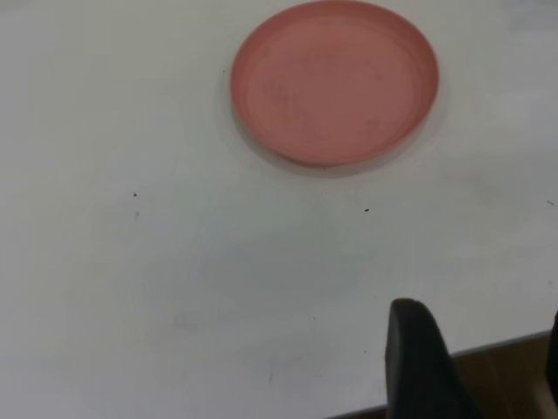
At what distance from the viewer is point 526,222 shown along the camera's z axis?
1.486ft

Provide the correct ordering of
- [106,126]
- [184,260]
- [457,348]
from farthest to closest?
[106,126], [184,260], [457,348]

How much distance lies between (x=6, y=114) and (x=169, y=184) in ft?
0.63

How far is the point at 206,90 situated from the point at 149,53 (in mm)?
82

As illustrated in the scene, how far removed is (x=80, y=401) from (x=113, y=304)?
0.253 feet

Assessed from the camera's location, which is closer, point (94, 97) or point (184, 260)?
point (184, 260)

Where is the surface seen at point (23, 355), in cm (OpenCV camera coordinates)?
(-20.4, 11.7, 43.2)

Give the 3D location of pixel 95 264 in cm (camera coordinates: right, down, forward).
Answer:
(-15.7, 4.7, 46.4)

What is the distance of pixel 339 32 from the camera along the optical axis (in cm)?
55.9

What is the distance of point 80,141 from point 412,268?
0.33m

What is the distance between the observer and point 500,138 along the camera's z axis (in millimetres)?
492

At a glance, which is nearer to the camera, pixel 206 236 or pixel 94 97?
pixel 206 236

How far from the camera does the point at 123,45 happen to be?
576 mm

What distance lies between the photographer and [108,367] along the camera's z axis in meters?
0.42

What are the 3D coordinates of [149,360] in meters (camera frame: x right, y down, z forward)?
(-0.101, 0.119, 0.423)

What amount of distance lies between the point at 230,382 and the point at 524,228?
0.27 metres

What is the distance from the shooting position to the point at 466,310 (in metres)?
0.42

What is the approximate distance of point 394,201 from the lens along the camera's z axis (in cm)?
47.1

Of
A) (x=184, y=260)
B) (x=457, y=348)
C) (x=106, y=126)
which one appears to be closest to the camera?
(x=457, y=348)

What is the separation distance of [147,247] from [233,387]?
0.14m

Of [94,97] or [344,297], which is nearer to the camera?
[344,297]

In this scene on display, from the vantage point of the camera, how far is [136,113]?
53.5cm

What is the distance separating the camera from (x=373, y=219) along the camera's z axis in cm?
46.5
